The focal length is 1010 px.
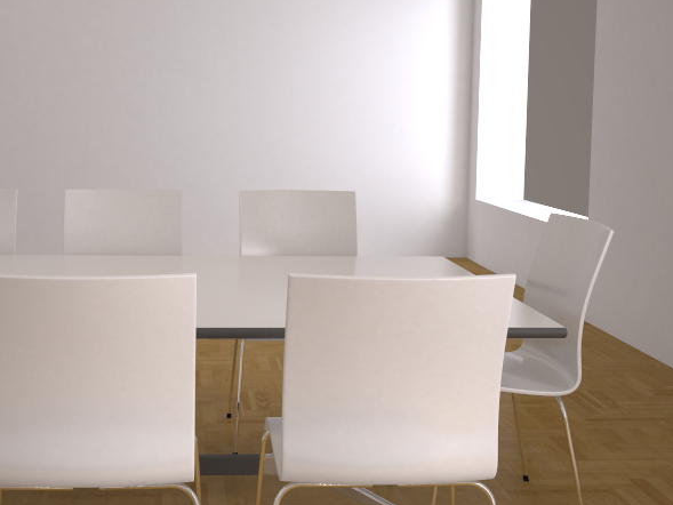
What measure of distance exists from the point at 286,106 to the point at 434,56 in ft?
4.32

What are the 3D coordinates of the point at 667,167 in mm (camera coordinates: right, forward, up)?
(1652, 5249, 432)

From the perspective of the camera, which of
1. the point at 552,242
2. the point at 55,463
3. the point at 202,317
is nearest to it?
the point at 55,463

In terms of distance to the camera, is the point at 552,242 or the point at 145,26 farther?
the point at 145,26

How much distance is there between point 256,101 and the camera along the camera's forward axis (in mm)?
8363

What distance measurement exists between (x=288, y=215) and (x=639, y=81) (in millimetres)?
2427

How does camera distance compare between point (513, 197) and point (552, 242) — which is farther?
point (513, 197)

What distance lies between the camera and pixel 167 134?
829 cm

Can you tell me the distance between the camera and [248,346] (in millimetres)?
5375

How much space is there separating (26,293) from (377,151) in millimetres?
6732

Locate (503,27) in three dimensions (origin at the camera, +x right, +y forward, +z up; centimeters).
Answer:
(136, 836, 184)

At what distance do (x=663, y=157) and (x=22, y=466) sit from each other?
405cm

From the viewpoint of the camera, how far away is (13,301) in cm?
199

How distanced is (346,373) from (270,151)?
639 cm

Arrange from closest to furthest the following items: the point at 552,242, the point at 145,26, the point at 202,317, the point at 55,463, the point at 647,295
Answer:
the point at 55,463
the point at 202,317
the point at 552,242
the point at 647,295
the point at 145,26

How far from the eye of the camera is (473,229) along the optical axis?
8603mm

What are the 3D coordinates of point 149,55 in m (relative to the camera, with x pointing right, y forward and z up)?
(-1.54, 8.18, 1.62)

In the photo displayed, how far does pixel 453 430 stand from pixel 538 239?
499 cm

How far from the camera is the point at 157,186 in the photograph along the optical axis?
834 cm

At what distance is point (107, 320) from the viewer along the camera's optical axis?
2031 mm

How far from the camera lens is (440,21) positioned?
850 centimetres

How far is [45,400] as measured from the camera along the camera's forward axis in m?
2.09

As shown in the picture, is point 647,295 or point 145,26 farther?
point 145,26
